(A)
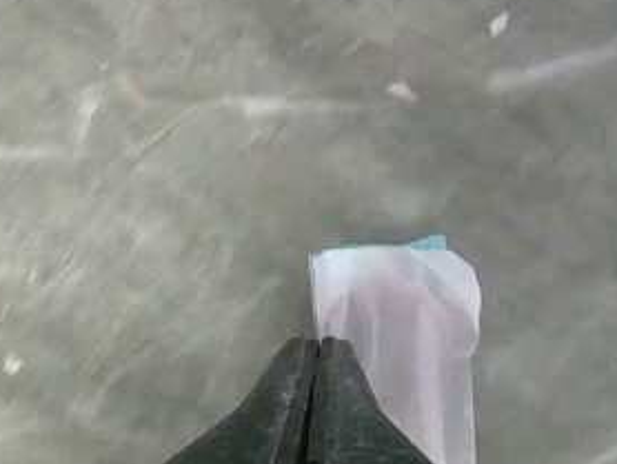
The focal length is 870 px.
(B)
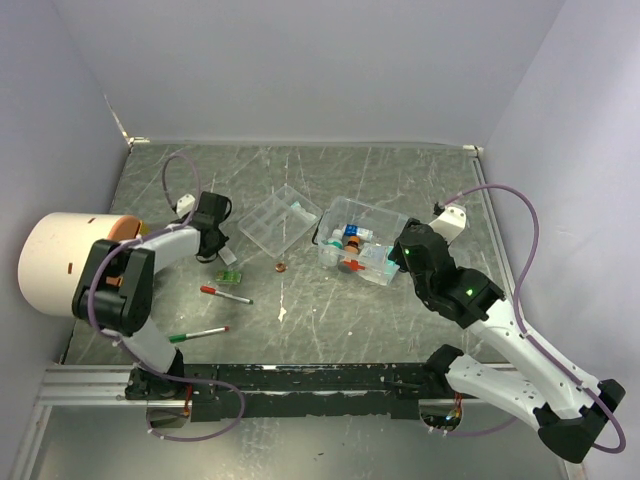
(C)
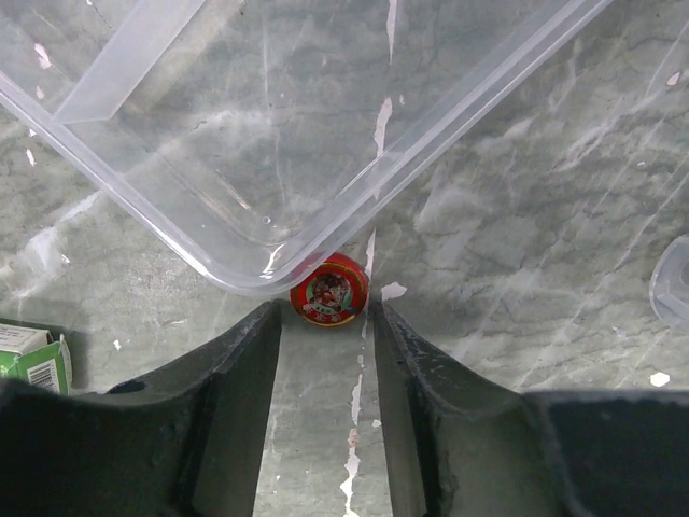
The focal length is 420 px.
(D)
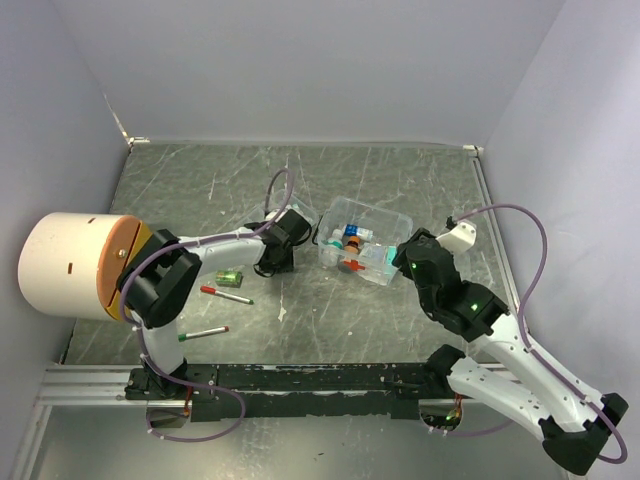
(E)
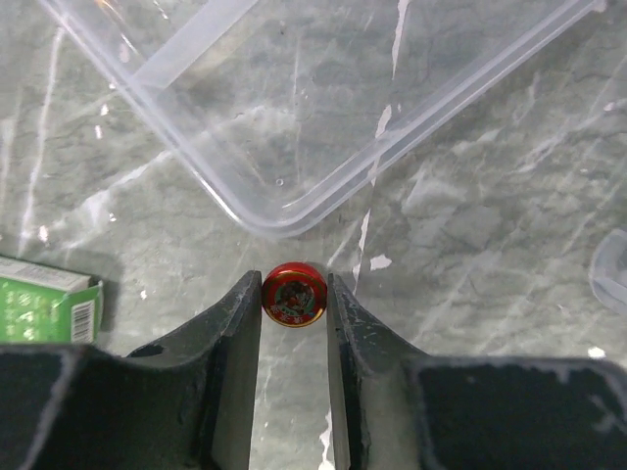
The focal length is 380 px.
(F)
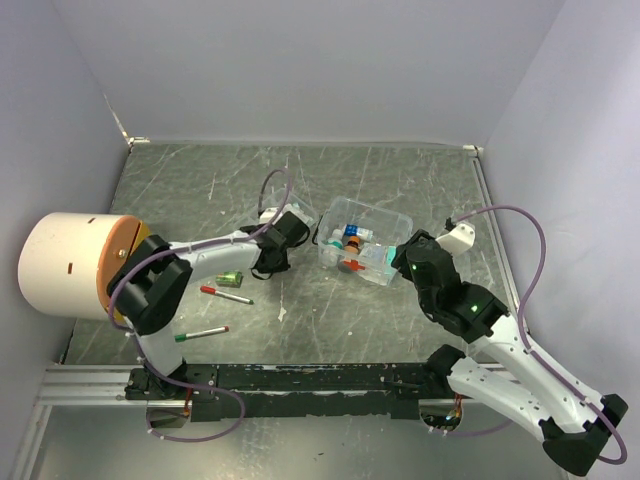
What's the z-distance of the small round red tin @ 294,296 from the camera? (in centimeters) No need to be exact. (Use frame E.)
The small round red tin @ 294,296 lies at roughly 15 cm from the camera.
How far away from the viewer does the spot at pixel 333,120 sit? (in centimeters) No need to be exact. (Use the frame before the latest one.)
From where the picture was taken, the spot at pixel 333,120 is about 15 cm away.
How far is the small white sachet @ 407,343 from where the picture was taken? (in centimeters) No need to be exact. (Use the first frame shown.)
The range from the camera to the small white sachet @ 407,343 is 16 cm.
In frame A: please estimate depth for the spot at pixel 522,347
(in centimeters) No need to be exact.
The spot at pixel 522,347 appears at a camera distance of 16 cm.
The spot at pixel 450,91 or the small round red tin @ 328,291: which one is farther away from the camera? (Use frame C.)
In terms of distance to the camera, between the spot at pixel 450,91 and the small round red tin @ 328,291 the larger belongs to the small round red tin @ 328,291.
